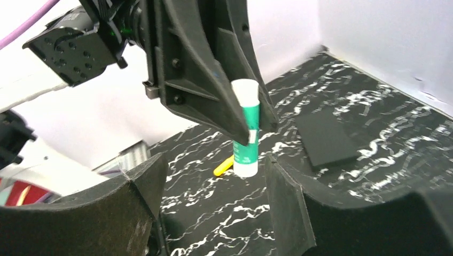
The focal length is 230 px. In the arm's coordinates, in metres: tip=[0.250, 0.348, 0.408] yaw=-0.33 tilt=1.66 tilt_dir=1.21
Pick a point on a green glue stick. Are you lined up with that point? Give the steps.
Green glue stick: pixel (247, 152)
Going straight down, the gripper lands: below the picture
Offset right in the picture ≈ 0.016 m
Offset up in the picture ≈ 0.018 m
Picture right, in the arm's axes = (cos(yaw), sin(yaw)) = (cos(-0.33), sin(-0.33)) = (0.946, -0.324)
Picture up, in the arm's axes = (-sin(yaw), cos(yaw)) = (0.324, 0.946)
Move = offset right · picture right + offset up · picture up = 0.016 · (0.946, -0.324) + 0.018 · (0.324, 0.946) = (0.021, 0.012) m
Target = tip + move = (0.250, 0.348) + (0.021, 0.012) = (0.271, 0.360) m
Distance to move = √(0.021² + 0.012²) = 0.024 m
Lined up (within 0.02 m)? 0.024 ≥ 0.02, so no
